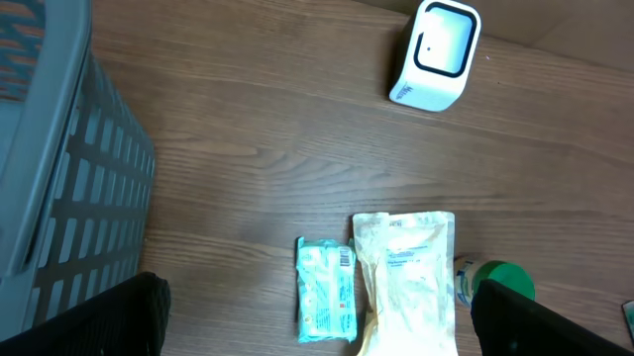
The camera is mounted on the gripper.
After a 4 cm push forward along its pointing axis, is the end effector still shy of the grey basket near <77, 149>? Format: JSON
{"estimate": true}
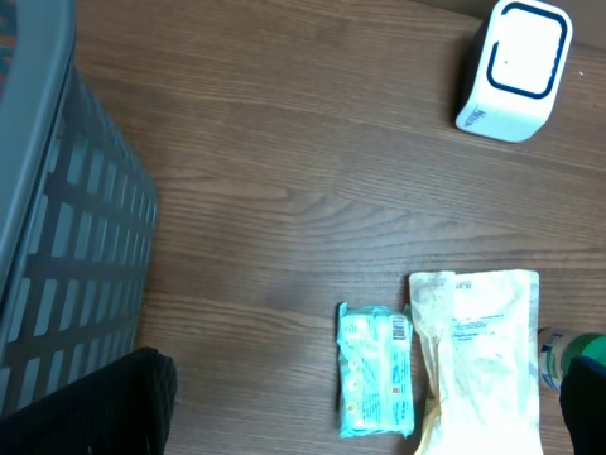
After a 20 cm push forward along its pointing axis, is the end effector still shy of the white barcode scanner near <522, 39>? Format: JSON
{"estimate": true}
